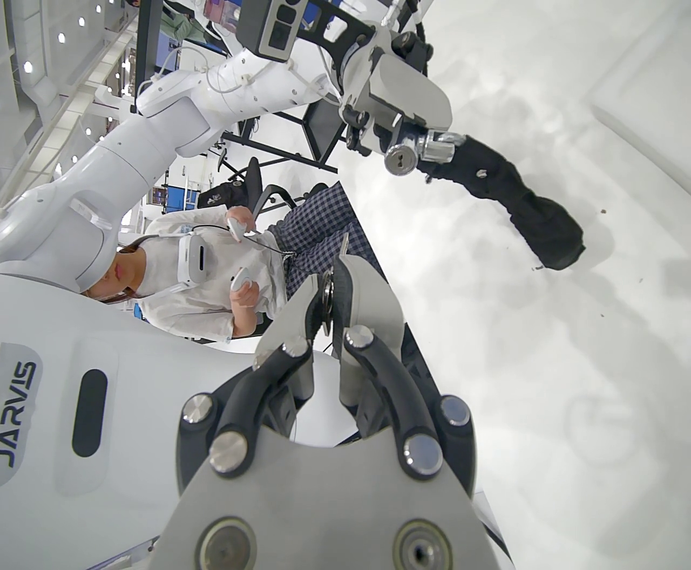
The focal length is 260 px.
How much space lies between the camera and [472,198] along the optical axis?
36.5 centimetres

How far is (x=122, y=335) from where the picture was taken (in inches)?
10.00

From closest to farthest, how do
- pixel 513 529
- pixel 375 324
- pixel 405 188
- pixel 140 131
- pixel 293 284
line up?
pixel 375 324, pixel 513 529, pixel 140 131, pixel 405 188, pixel 293 284

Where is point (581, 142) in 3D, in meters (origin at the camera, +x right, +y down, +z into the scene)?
(0.274, -0.143, 0.258)

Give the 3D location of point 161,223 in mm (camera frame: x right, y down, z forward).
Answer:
(-592, -164, 862)

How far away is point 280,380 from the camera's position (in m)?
0.07

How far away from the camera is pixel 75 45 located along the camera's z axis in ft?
12.34

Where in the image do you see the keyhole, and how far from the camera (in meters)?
(400,158), 0.147 meters

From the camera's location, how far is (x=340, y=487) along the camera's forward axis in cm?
5.3

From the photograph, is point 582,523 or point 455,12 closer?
point 582,523

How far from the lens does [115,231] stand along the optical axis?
0.38m

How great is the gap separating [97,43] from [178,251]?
6543 millimetres

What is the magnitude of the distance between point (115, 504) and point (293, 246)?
79.9cm

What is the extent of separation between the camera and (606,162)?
240mm

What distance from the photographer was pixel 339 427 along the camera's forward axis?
0.44 metres

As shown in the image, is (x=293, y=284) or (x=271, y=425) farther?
(x=293, y=284)

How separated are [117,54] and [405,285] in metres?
6.76

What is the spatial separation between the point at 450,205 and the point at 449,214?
1.5 centimetres
